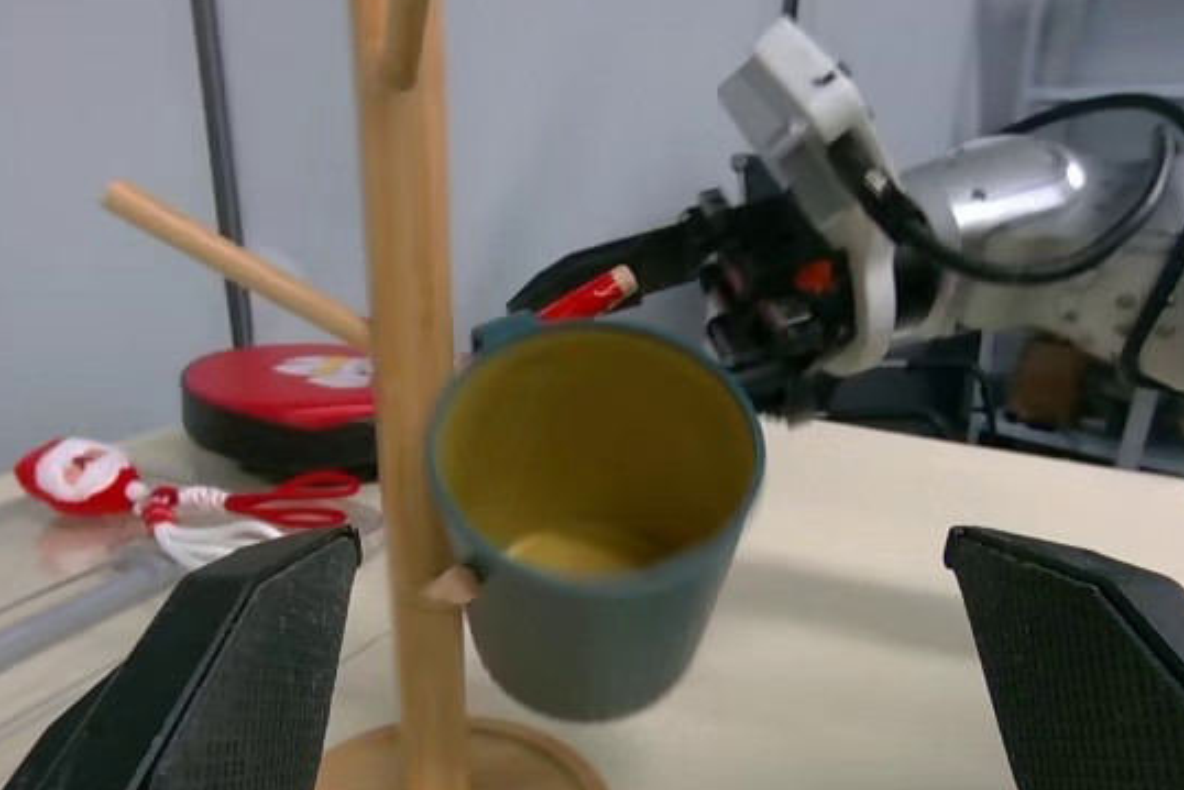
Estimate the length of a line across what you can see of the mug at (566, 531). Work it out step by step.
Real span ≈ 10.7 cm
Edges: (504, 689), (645, 331)
Apparent span = √((645 − 504)² + (689 − 331)²) = 385 px
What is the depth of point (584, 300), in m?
0.256
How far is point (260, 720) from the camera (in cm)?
7.3
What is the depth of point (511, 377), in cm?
24.0
